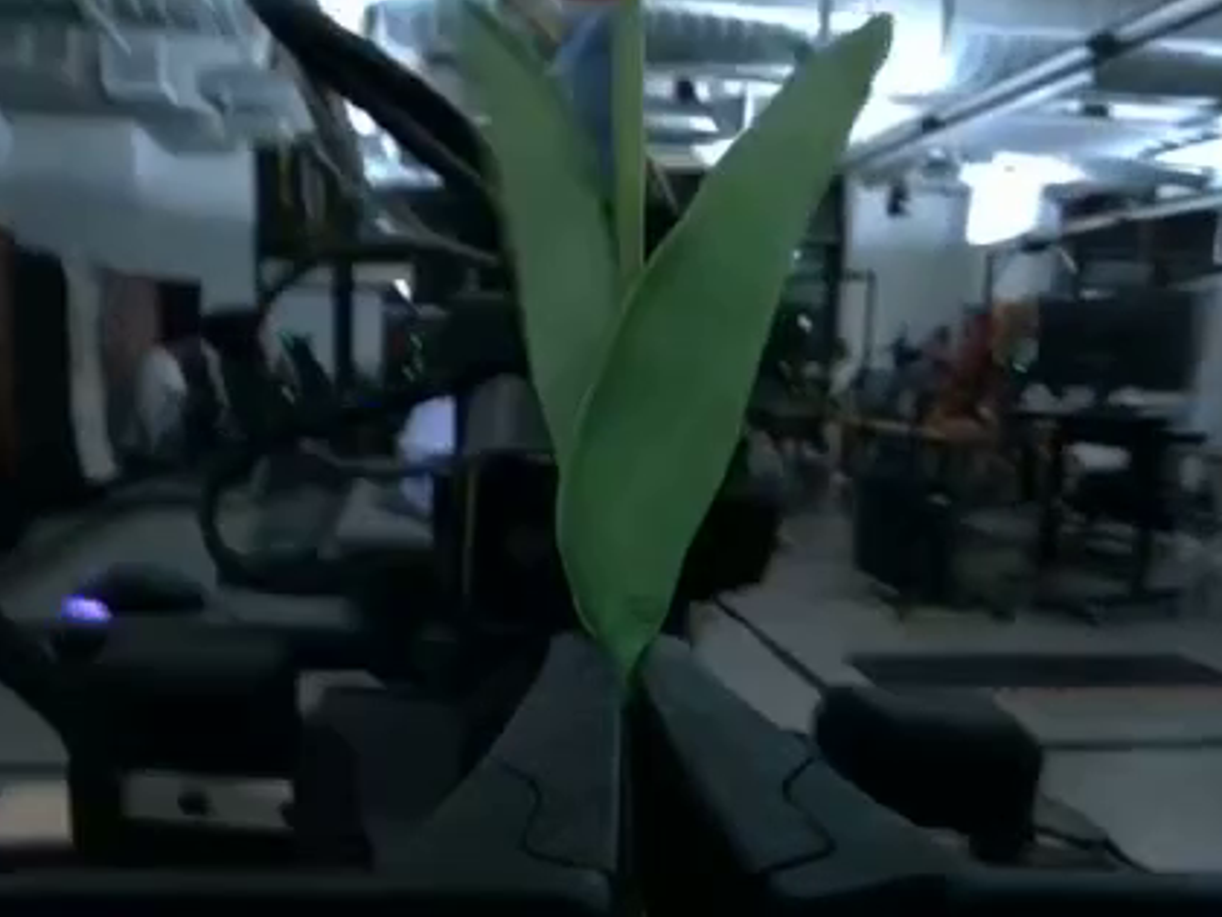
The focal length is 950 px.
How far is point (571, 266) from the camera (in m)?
0.121
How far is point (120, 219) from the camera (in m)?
4.998
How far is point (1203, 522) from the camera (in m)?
4.630
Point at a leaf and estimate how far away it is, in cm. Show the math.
Position in the image: (664, 409)
Edges: (630, 297), (761, 348)
Span in the image = √((761 − 630)² + (348 − 297)²) = 141 px
Physical span ≈ 1.7 cm
Distance from the camera = focal length × physical span ÷ span in the image = 950 × 1.7 ÷ 141 = 11.5 cm
